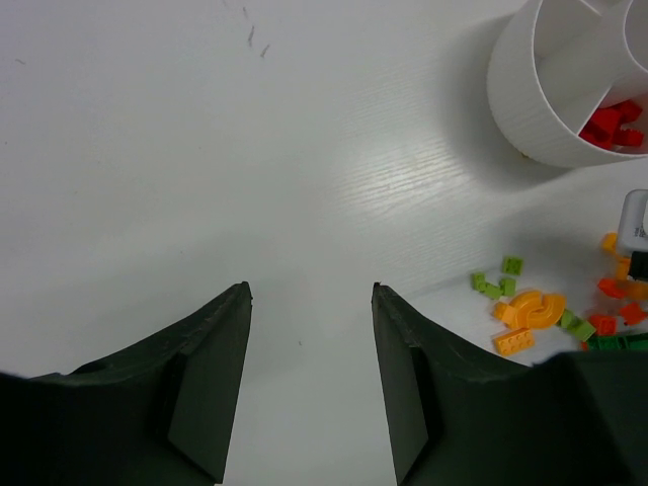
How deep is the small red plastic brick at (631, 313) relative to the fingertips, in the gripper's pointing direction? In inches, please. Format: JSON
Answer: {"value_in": 4.0}
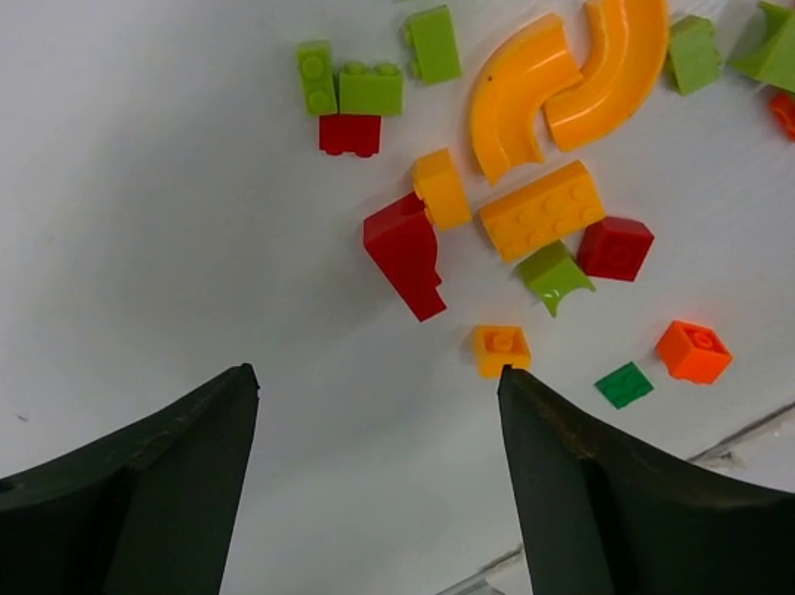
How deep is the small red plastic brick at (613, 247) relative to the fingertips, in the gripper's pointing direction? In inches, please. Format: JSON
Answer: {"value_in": 1.5}
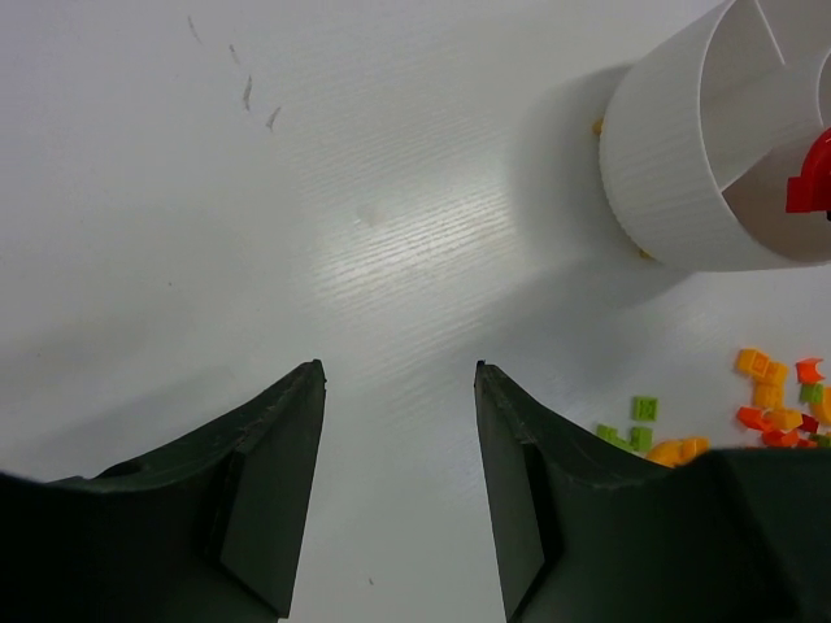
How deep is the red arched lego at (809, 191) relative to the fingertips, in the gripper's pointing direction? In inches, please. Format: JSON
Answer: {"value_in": 4.1}
